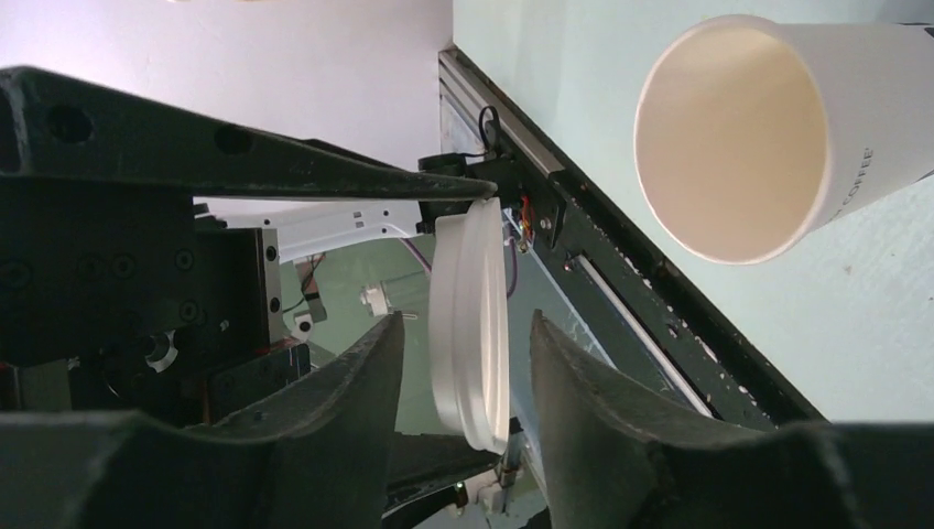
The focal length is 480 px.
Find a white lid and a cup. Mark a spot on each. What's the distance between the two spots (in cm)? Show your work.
White lid: pixel (468, 333), depth ≈ 13.2 cm
Cup: pixel (786, 109), depth ≈ 20.5 cm
Offset across the image ≈ 16.3 cm
Depth offset = 20.5 - 13.2 = 7.3 cm
Distance = √(offset across the image² + depth offset²) = √(16.3² + 7.3²) = 17.9 cm
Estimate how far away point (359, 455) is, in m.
0.09
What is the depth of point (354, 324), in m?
1.07
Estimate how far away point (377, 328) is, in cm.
12.3
